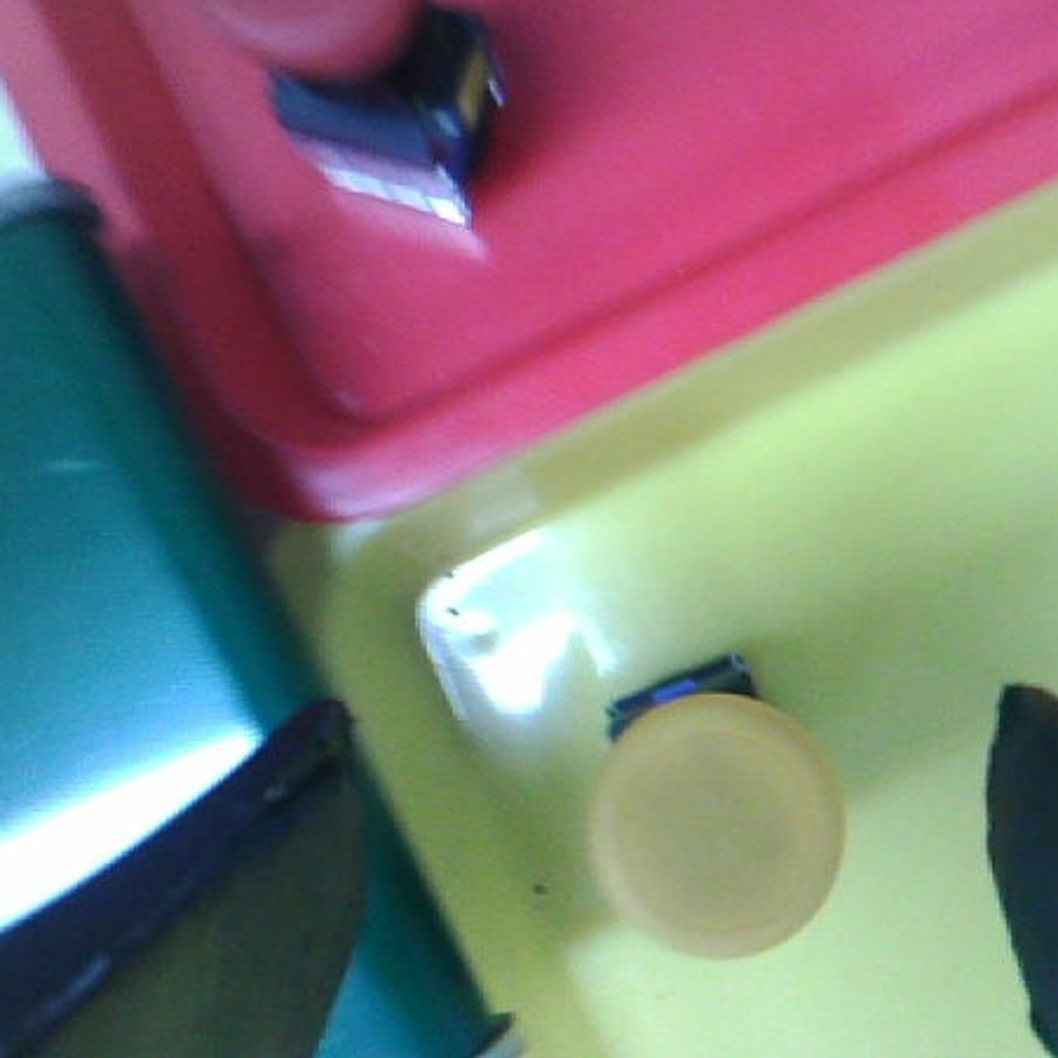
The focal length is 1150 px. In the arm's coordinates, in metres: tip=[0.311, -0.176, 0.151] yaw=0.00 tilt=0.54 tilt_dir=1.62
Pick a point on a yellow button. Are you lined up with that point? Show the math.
Yellow button: at (714, 798)
Going straight down, the gripper lands at: (706, 750)
Gap right in the image ≈ 0.000 m
Gap up in the image ≈ -0.007 m
Image right, in the arm's axes = (cos(yaw), sin(yaw)) = (cos(0.00), sin(0.00)) = (1.000, 0.000)
Image up, in the arm's axes = (-sin(yaw), cos(yaw)) = (0.000, 1.000)
Move = gap right × image right + gap up × image up = 0.000 × (1.000, 0.000) + (-0.007) × (0.000, 1.000) = (0.000, -0.007) m
Target = tip + move = (0.311, -0.176) + (0.000, -0.007) = (0.311, -0.183) m
Length of the move = √(0.000² + (-0.007)²) = 0.007 m
Lined up (within 0.02 m)? 0.007 < 0.02, so yes
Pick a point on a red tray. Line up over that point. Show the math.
Red tray: at (756, 113)
Going straight down, the gripper lands at: (706, 750)
Gap right in the image ≈ 0.013 m
Gap up in the image ≈ 0.135 m
Image right, in the arm's axes = (cos(yaw), sin(yaw)) = (cos(0.00), sin(0.00)) = (1.000, 0.000)
Image up, in the arm's axes = (-sin(yaw), cos(yaw)) = (0.000, 1.000)
Move = gap right × image right + gap up × image up = 0.013 × (1.000, 0.000) + 0.135 × (0.000, 1.000) = (0.013, 0.135) m
Target = tip + move = (0.311, -0.176) + (0.013, 0.135) = (0.324, -0.041) m
Length of the move = √(0.013² + 0.135²) = 0.136 m
Lined up before the move (within 0.02 m)? 0.136 ≥ 0.02, so no
